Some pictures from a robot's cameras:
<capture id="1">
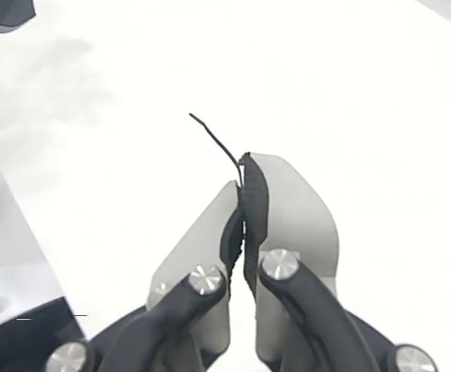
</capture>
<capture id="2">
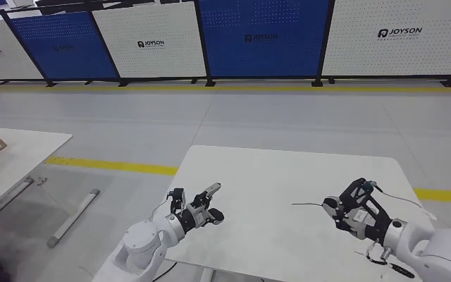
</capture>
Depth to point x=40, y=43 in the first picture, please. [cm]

50.9

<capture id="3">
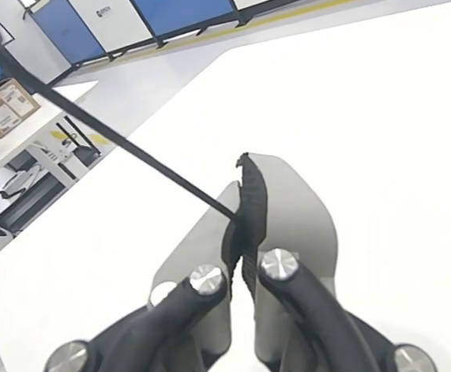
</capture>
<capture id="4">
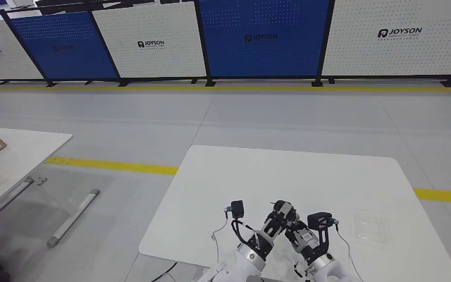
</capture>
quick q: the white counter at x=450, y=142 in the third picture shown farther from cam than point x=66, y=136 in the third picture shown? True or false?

false

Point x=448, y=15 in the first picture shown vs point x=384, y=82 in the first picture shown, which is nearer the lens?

point x=384, y=82 in the first picture shown

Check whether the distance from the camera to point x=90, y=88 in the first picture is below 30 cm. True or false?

false

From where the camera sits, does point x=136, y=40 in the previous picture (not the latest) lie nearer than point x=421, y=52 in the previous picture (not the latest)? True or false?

false

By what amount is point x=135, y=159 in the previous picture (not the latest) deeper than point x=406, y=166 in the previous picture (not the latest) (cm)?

25.5

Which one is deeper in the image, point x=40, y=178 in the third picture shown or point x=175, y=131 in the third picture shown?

point x=40, y=178 in the third picture shown

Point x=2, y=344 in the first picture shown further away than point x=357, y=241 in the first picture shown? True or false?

true

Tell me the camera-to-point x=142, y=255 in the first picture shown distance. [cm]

35.2

